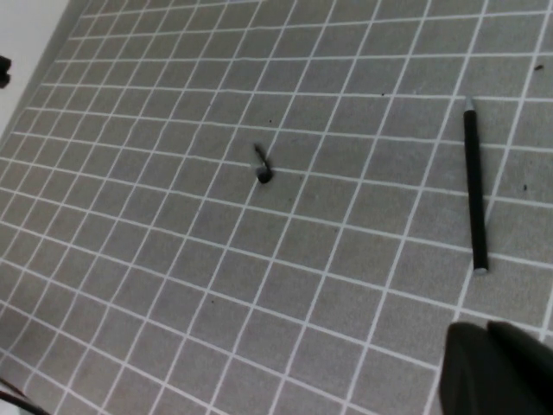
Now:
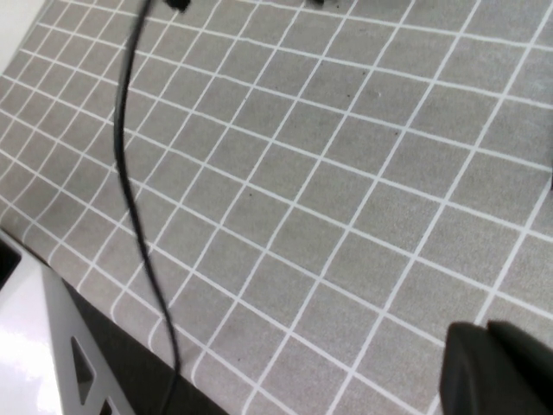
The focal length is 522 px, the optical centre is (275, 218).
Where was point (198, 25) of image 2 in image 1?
[148, 147]
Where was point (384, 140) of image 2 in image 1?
[326, 238]
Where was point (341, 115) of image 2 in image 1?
[286, 218]
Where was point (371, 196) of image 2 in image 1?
[322, 291]
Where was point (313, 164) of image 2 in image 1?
[266, 266]
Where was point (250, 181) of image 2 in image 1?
[210, 288]
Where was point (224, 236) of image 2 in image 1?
[191, 345]
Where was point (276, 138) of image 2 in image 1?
[230, 245]
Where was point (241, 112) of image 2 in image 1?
[196, 224]
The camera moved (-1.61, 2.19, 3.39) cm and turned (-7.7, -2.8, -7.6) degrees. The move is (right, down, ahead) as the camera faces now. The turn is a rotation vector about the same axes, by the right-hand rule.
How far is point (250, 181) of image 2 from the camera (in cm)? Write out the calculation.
Same point in image 1: (210, 288)
Lens distortion: small
Without the rotation = (210, 288) rotated by (7.7, 2.8, 7.6) degrees = (232, 210)
Disparity in y = 210 − 181 = 29 px
Pixels from centre = 210 − 218 = -8 px
Depth = (focal length × move down − pixels from centre × move ahead) / disparity = (522 × 2.19 − (-8) × 3.39) / 29 = (1143.18 − (-27.12)) / 29 = 1170.3 / 29 = 40.4 cm
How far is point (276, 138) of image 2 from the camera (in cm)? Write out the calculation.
Same point in image 1: (230, 245)
Lens distortion: small
Without the rotation = (230, 245) rotated by (7.7, 2.8, 7.6) degrees = (257, 170)
Disparity in y = 170 − 138 = 32 px
Pixels from centre = 170 − 218 = -48 px
Depth = (focal length × move down − pixels from centre × move ahead) / disparity = (522 × 2.19 − (-48) × 3.39) / 32 = (1143.18 − (-162.72)) / 32 = 1305.9 / 32 = 40.8 cm
